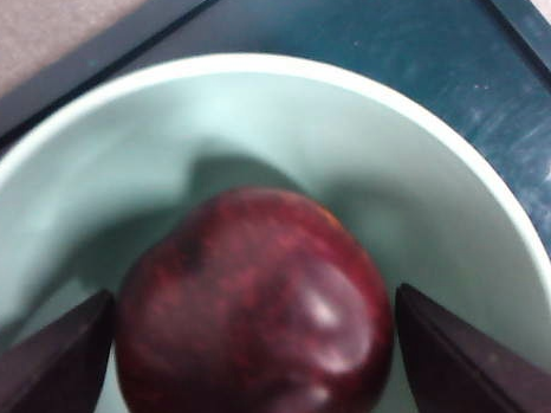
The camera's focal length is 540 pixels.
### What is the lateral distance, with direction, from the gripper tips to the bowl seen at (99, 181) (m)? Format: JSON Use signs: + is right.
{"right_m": -0.038}

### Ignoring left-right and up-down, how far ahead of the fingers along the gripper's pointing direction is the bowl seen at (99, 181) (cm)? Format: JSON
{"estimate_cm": 1.2}

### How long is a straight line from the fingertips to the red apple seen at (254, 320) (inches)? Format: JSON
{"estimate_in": 1.2}

